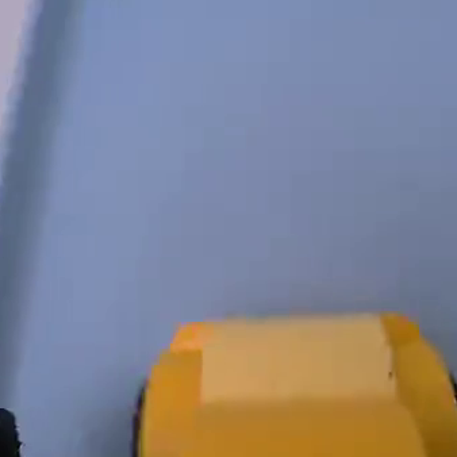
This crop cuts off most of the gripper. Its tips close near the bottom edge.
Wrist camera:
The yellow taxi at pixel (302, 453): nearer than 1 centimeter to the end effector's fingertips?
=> No.
